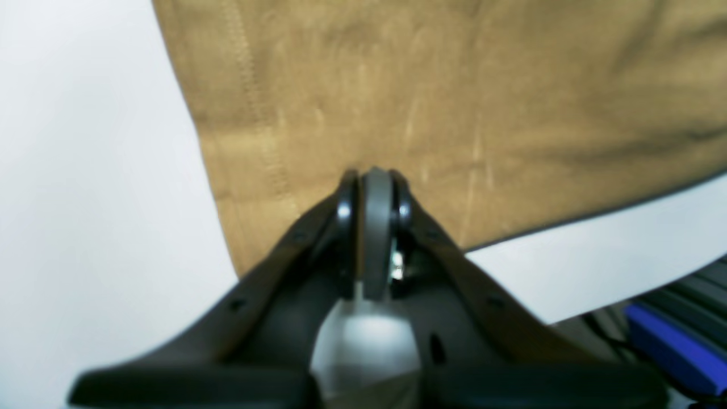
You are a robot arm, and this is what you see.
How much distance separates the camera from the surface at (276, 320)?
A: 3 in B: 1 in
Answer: A
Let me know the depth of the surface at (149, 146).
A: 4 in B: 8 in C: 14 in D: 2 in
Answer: A
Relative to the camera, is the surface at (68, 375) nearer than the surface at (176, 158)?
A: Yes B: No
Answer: B
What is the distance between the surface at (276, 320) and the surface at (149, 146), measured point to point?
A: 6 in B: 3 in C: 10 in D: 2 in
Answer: B
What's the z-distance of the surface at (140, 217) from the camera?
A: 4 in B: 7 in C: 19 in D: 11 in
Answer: A
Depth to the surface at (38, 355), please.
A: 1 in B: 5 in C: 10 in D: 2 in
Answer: B
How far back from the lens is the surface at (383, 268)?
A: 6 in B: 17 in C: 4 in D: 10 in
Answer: C
